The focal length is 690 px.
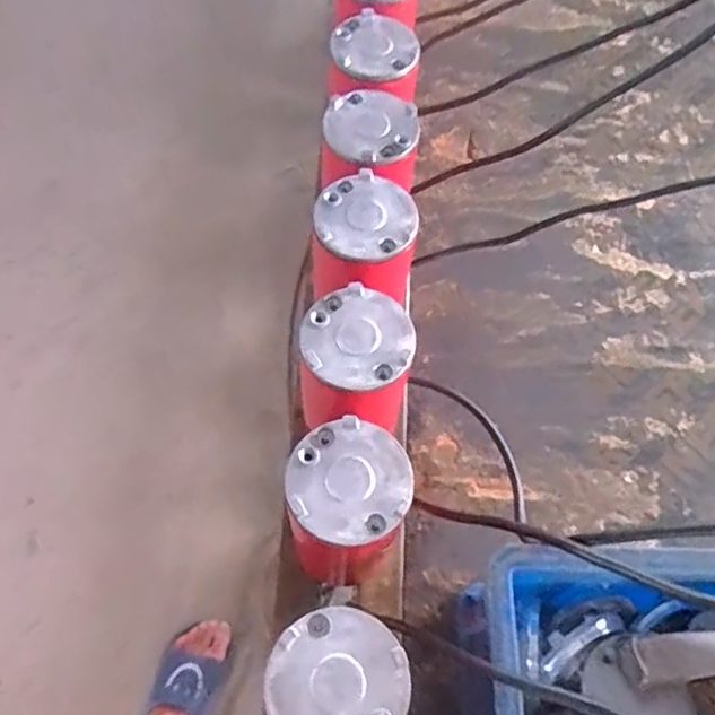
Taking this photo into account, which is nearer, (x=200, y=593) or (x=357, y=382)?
(x=357, y=382)

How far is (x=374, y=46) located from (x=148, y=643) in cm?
109.4

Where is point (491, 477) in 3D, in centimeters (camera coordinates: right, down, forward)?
(11.5, 10.2, 59.5)

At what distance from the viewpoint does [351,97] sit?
551 millimetres

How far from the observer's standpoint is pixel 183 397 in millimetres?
1528

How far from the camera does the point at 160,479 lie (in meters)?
1.453

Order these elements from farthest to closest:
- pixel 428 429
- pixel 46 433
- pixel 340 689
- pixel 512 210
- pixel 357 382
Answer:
pixel 46 433 > pixel 512 210 > pixel 428 429 > pixel 357 382 > pixel 340 689

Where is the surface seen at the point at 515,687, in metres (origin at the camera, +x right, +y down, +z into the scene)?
(0.088, 0.182, 0.389)

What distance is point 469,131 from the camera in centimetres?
77.9

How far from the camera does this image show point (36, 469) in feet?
4.771

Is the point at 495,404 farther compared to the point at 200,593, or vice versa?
the point at 200,593

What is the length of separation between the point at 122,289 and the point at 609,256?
47.36 inches

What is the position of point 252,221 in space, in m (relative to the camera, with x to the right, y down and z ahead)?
(-0.242, -0.313, 1.592)

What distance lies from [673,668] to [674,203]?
1.621 feet

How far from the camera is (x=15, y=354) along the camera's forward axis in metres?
1.553

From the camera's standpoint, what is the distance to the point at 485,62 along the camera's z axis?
32.92 inches

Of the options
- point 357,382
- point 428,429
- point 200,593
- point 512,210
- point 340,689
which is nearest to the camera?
point 340,689

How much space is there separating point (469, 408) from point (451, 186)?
261 mm

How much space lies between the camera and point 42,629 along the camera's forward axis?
1.282 meters

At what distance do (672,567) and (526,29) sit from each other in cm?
68.7

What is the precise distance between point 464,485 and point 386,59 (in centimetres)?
36.7

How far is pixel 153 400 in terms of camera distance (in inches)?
60.28

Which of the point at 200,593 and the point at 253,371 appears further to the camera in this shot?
the point at 253,371
